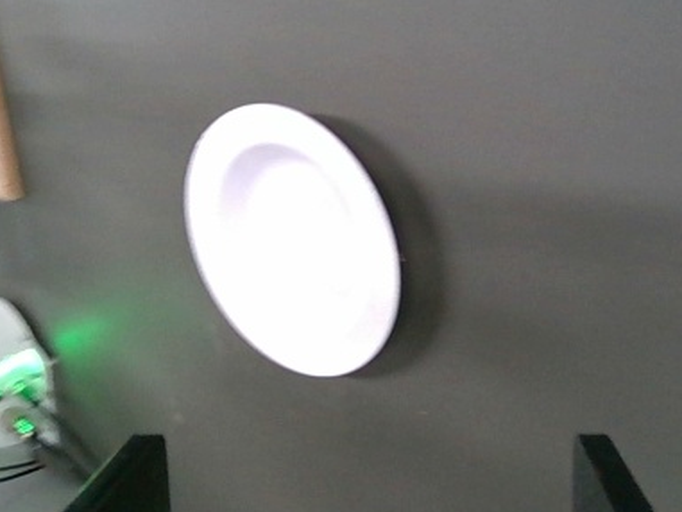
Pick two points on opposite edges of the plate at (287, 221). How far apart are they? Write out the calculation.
True size ≈ 21.4 cm
Edges: (229, 114), (355, 367)
Apparent size = √((355 - 229)² + (367 - 114)²) = 283 px
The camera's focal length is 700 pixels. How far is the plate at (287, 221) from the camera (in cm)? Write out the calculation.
Depth = focal length · true size / apparent size = 700 · 21.4 / 283 = 52.9 cm
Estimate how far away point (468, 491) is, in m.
0.538
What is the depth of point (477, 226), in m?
0.466
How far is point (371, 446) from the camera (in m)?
0.591
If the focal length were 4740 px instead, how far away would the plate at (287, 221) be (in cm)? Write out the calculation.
Depth = focal length · true size / apparent size = 4740 · 21.4 / 283 = 358.4 cm
